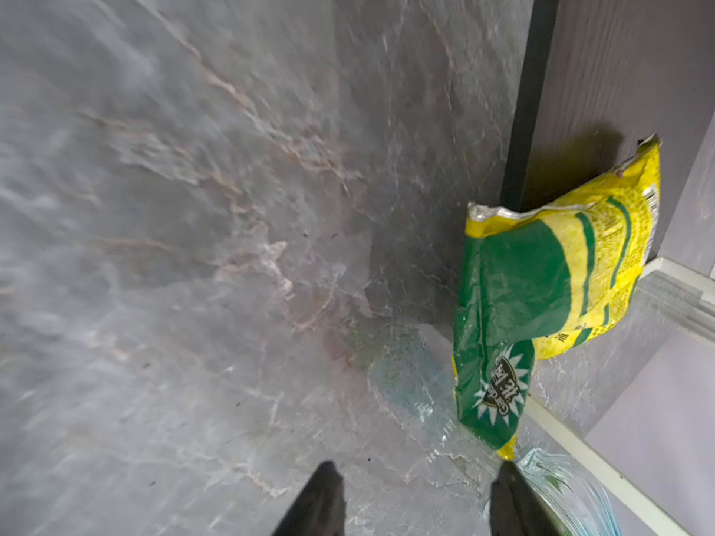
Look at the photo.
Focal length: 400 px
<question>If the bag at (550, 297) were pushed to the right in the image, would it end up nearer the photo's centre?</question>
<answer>No</answer>
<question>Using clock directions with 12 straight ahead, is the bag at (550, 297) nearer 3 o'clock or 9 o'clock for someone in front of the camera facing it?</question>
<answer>9 o'clock</answer>
